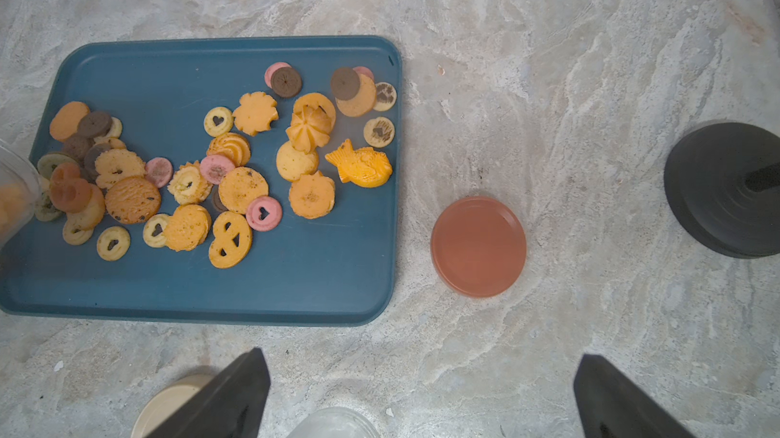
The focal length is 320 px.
Would turning the camera right swing it toward or away from the microphone stand near <739, 189>?
Options: away from | toward
toward

Would a leftward sideways sweep of the gripper, in the camera's view, be the direction that could clip the orange lid?
Options: yes | no
no

Which way, right or left, is the wrong direction to pan the camera to centre the microphone stand near <739, 189>?
Options: left | right
left

